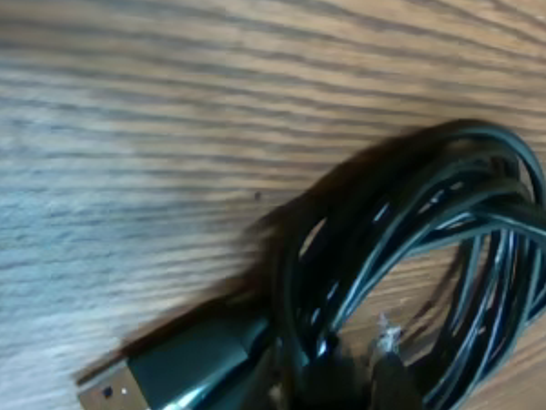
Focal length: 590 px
How far away does point <386, 64> sit from the point where this was shot, in meters? Return JSON. Answer: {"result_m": 0.131}
How far away does point <4, 354> sit from the point where this was shot, in meters? Return JSON. Answer: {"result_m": 0.130}
How far away does point <250, 102> sit from the point where this was shot, in meters? Return JSON. Answer: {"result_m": 0.121}
How far away does point <266, 292> sit from the point where this was shot, in meters? Return JSON. Answer: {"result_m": 0.157}
How far away does point <288, 135> sit from the point where this was shot, in meters? Return JSON. Answer: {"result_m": 0.130}
